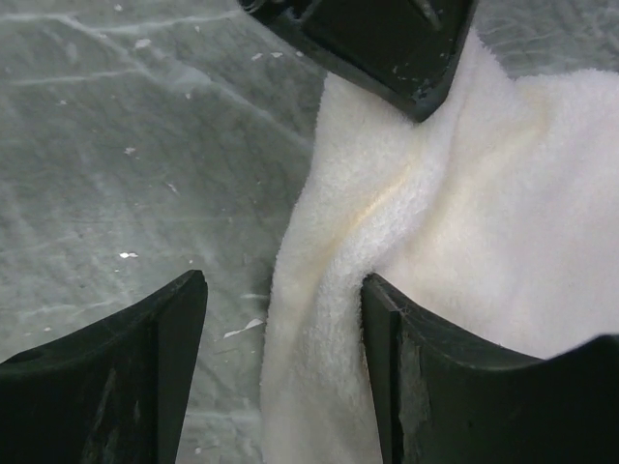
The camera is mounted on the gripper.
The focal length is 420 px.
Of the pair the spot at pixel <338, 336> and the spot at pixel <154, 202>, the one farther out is the spot at pixel <154, 202>.
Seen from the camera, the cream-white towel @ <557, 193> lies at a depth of 16.4 centimetres.
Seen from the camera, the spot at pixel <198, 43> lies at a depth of 18.7 centimetres.
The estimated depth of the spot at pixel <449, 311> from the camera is 16.2 centimetres.
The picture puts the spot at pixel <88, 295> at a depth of 18.5 centimetres.
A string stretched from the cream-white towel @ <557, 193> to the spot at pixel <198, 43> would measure 16.4 centimetres.
